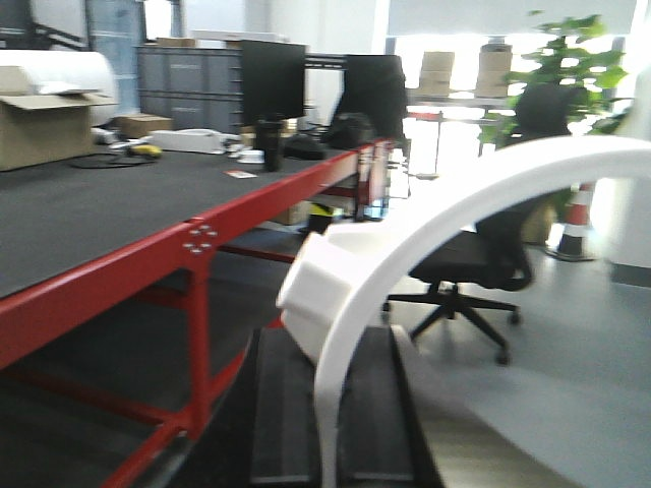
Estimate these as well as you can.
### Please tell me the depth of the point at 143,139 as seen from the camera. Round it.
90 in

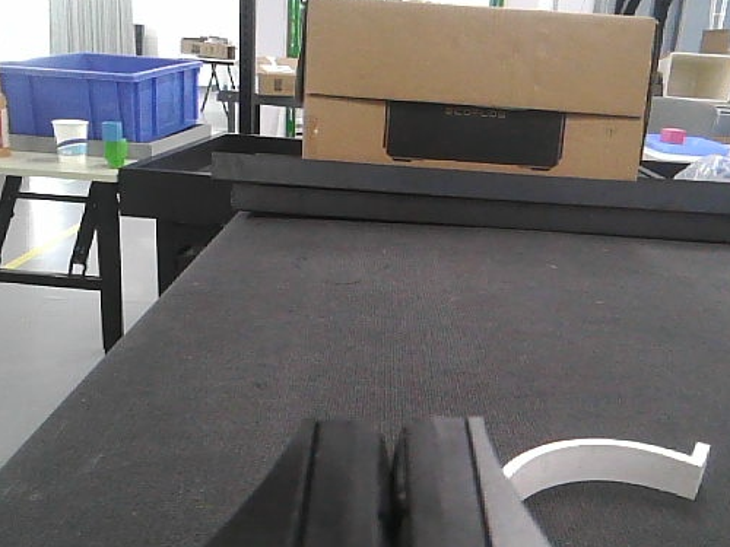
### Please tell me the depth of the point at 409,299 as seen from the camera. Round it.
27 in

